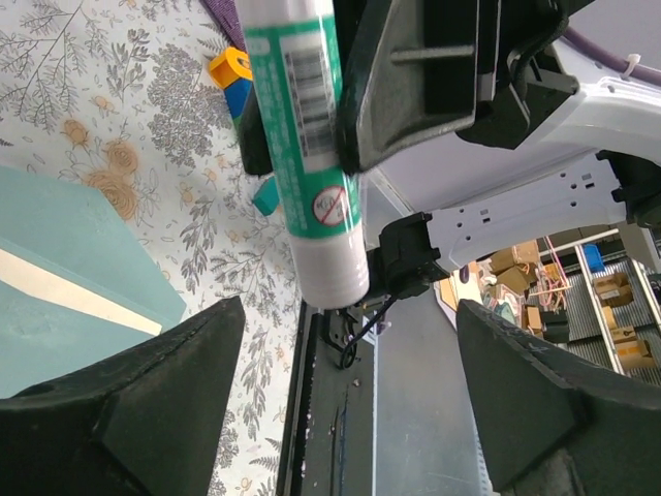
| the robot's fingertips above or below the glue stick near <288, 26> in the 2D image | below |
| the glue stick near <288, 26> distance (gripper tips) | 0.09 metres |
